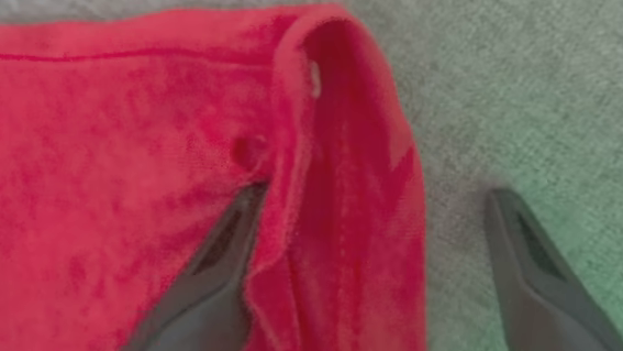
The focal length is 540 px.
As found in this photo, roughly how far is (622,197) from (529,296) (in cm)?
4.0

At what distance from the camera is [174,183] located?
0.10 m

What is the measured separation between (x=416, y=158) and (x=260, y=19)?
0.127 feet

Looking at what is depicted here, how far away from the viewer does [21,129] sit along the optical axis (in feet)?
0.35

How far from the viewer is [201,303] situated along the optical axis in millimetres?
80

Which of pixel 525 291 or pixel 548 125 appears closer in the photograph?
pixel 525 291

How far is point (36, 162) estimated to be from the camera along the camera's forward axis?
106mm

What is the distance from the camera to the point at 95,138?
104 millimetres

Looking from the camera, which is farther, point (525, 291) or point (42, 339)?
point (42, 339)

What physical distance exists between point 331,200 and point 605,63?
0.06 m

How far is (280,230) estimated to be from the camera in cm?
9.5

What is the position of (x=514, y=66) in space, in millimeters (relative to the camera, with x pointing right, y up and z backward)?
(40, 21, -104)

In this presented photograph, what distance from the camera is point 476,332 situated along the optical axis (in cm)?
10.8

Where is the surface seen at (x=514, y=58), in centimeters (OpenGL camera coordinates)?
(4.0, 2.3, -10.3)

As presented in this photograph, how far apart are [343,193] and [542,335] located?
4.1 cm

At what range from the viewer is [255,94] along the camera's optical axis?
100mm

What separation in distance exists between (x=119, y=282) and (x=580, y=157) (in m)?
0.09

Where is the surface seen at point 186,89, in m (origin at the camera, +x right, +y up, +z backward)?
(-0.023, 0.016, -0.102)

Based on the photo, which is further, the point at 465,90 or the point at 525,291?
the point at 465,90

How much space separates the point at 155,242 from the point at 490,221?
0.200 feet

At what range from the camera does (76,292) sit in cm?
10.6
